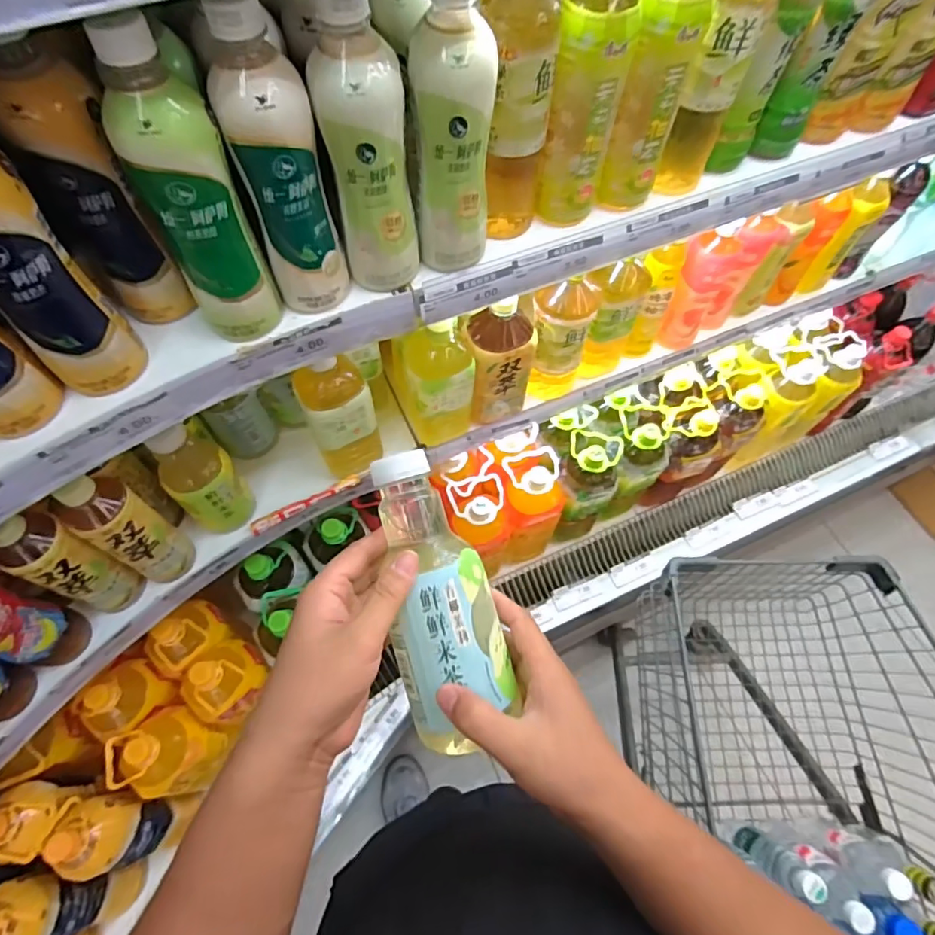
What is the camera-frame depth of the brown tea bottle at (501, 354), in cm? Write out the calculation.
Edge pixels: (500, 300), (506, 419)
Actual span across the view ≈ 15.3 cm
Span in the image = √((506 − 500)² + (419 − 300)²) = 119 px
Focal length ≈ 540 px
Depth = focal length × actual span ÷ span in the image = 540 × 15.3 ÷ 119 = 69.4 cm
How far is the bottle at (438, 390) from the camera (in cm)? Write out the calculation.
Edge pixels: (429, 325), (455, 438)
Actual span across the view ≈ 14.6 cm
Span in the image = √((455 − 429)² + (438 − 325)²) = 116 px
Depth = focal length × actual span ÷ span in the image = 540 × 14.6 ÷ 116 = 68.0 cm
